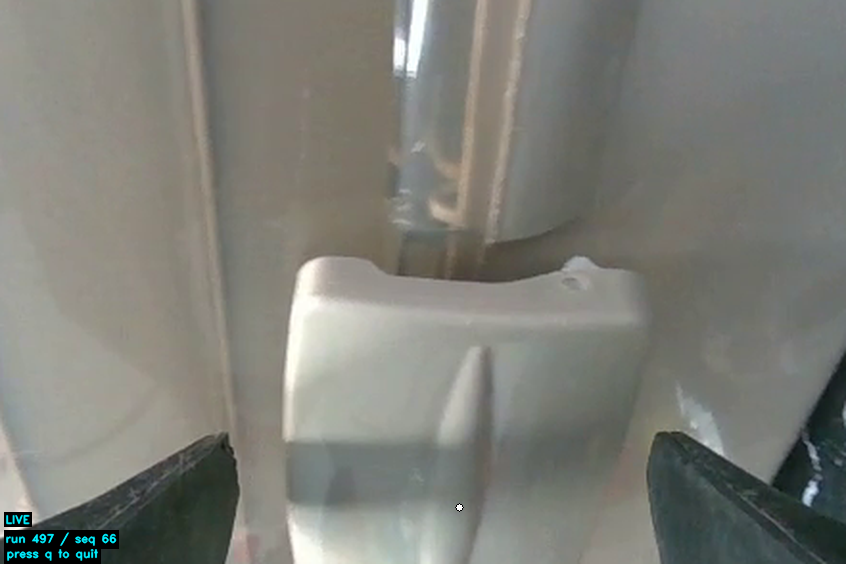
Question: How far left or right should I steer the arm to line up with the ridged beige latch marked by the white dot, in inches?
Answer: right: 0.4

